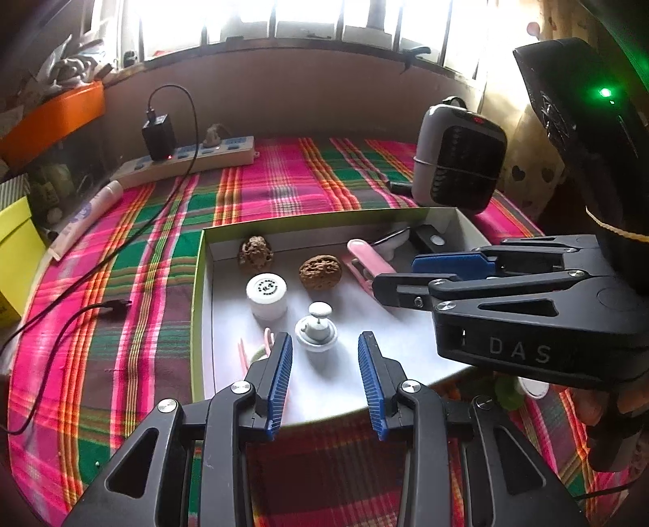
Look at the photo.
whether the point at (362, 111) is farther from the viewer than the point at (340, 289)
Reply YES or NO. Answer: YES
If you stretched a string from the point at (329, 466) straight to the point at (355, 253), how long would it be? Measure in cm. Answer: about 14.1 cm
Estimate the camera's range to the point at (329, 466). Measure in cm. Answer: about 10.6 cm
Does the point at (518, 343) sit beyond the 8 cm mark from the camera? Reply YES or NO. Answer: NO
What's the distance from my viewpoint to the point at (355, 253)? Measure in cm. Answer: about 18.0 cm
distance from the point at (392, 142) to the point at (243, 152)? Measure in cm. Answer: about 33.0 cm
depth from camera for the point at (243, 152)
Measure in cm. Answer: about 32.0 cm
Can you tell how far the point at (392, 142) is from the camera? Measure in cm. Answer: about 47.9 cm
